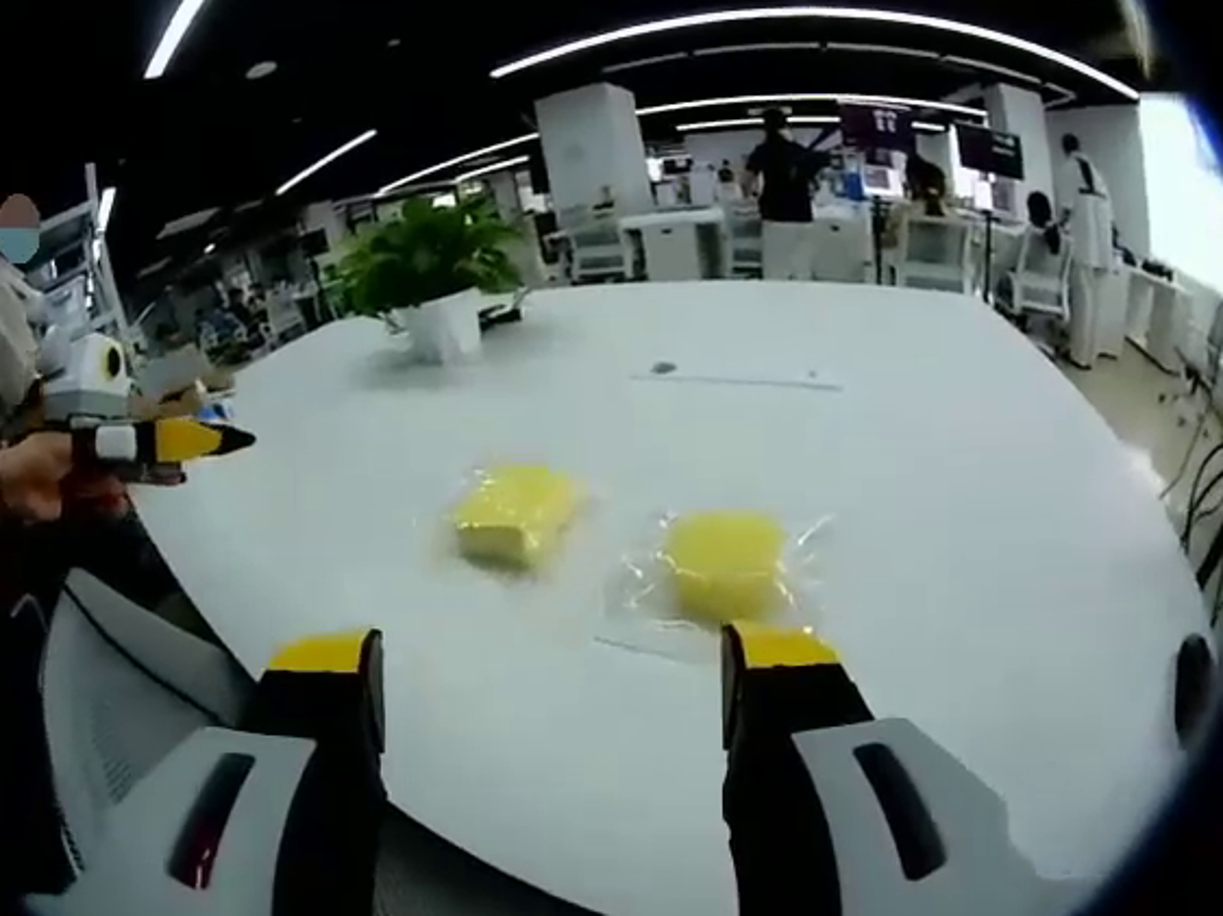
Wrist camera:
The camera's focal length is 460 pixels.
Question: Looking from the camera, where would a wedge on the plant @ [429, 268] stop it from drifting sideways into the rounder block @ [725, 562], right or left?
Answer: right

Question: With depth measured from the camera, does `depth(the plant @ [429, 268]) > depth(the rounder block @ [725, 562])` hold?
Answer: yes

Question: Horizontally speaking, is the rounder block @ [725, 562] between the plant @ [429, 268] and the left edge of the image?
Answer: no

